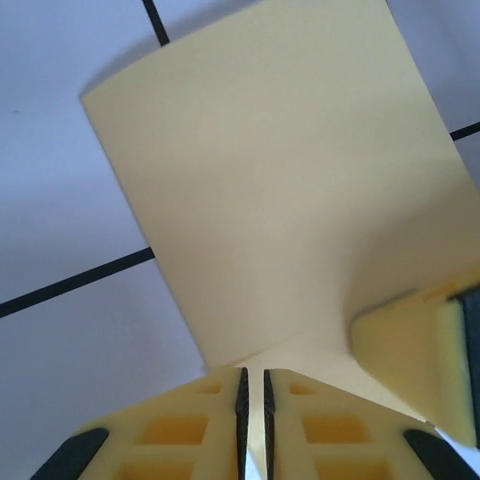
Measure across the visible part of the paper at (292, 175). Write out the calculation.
Actual span ≈ 12.1 cm
Edge pixels: (218, 22), (357, 309)
Apparent span = sqrt((357 - 218)^2 + (309 - 22)^2) = 319 px
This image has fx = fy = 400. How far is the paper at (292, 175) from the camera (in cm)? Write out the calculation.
Depth = focal length * actual span / apparent span = 400 * 12.1 / 319 = 15.2 cm
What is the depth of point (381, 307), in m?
0.145
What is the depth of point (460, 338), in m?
0.088
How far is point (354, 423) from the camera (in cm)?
7.1
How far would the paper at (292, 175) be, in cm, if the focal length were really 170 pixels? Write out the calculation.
Depth = focal length * actual span / apparent span = 170 * 12.1 / 319 = 6.4 cm
